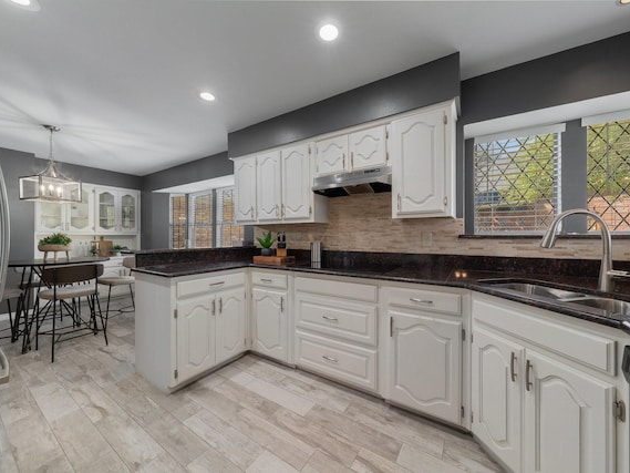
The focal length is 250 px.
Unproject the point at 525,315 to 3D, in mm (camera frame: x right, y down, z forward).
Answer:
(964, 358, 1073)

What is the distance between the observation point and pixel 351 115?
2152mm

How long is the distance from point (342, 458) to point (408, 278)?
106 cm

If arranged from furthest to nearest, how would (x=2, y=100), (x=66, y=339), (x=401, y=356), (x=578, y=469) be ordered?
(x=66, y=339) > (x=2, y=100) > (x=401, y=356) > (x=578, y=469)

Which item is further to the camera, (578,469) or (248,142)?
(248,142)

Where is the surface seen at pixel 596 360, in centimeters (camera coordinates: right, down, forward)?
(102, 45, 83)

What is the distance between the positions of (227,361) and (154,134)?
2.84m

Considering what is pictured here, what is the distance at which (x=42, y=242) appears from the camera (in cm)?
377

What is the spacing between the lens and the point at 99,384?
210 cm

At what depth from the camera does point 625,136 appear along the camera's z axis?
159cm

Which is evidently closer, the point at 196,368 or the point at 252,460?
the point at 252,460

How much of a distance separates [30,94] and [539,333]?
4.07m

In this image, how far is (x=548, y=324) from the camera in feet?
3.22

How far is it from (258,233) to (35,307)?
7.58ft

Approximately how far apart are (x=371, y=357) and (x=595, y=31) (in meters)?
2.53

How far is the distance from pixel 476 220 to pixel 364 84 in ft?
4.94

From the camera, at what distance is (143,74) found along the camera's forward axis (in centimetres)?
204

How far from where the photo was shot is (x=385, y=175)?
1924 mm

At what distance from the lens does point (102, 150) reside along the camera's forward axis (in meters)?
3.86

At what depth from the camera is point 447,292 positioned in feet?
4.77

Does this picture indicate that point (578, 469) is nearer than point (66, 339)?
Yes

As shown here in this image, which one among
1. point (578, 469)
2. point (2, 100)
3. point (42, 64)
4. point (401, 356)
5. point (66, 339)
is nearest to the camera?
point (578, 469)

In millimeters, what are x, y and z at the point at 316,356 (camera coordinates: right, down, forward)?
(23, 983, 2052)
